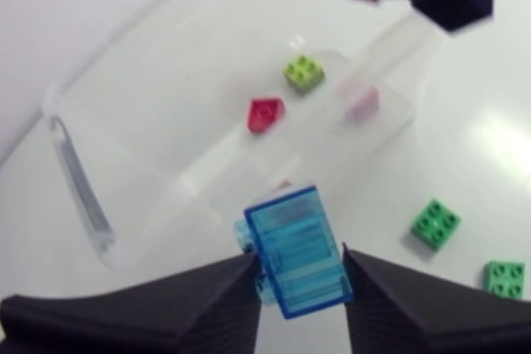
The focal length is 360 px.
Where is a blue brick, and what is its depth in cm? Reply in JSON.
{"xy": [297, 241], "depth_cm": 10.0}
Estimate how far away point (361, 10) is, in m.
0.420
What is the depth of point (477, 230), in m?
0.289
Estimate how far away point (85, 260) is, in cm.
35.8
